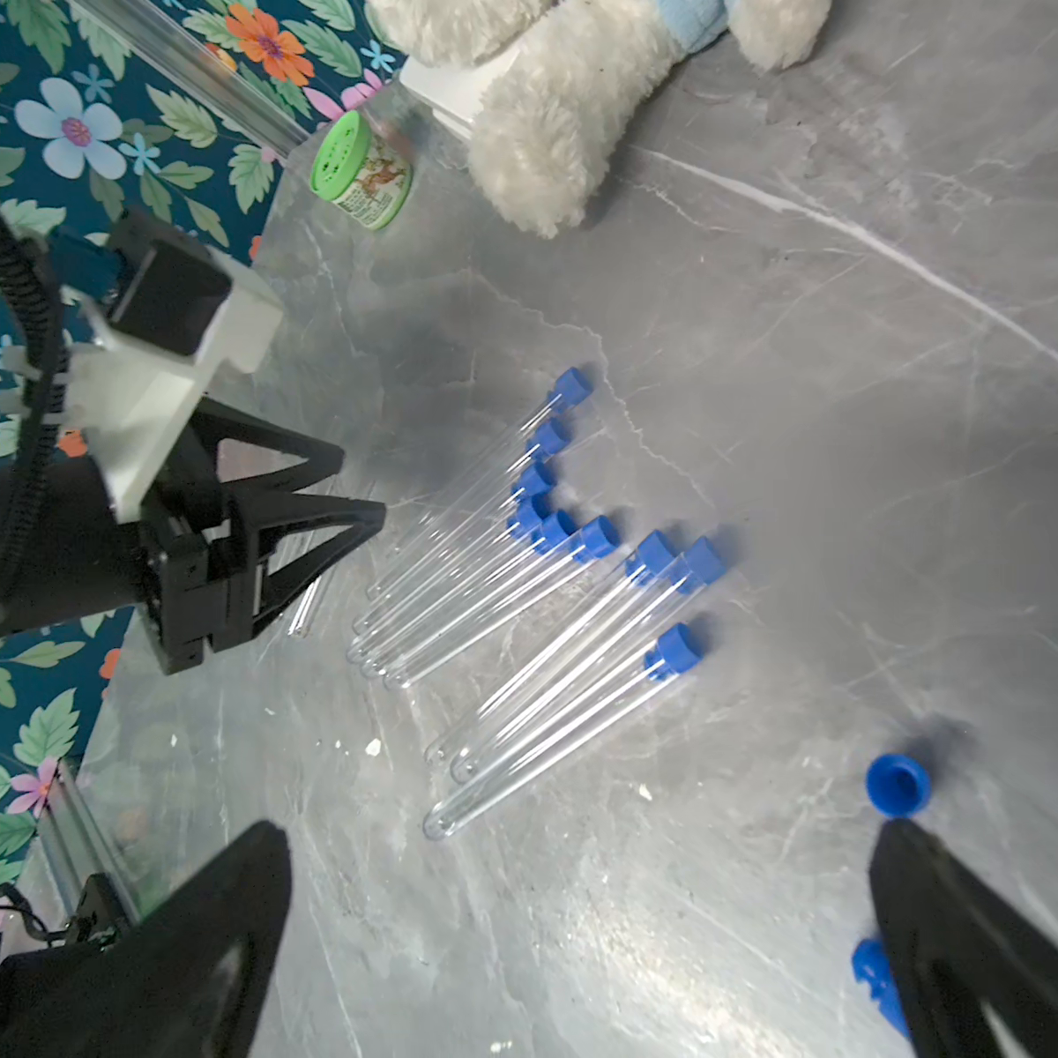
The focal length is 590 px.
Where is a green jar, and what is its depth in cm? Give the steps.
Location: (363, 178)
Edges: (322, 143), (405, 197)
Size in the image = √((405 - 322)² + (197 - 143)²) = 99 px
Actual size ≈ 7.5 cm
Distance from the camera = focal length × actual size / size in the image = 590 × 7.5 / 99 = 44.7 cm
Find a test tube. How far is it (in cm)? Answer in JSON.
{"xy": [645, 677], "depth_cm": 23.4}
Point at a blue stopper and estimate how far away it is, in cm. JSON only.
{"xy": [898, 780], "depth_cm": 16.9}
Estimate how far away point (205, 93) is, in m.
0.680
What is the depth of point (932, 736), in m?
0.173
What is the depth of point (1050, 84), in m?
0.201
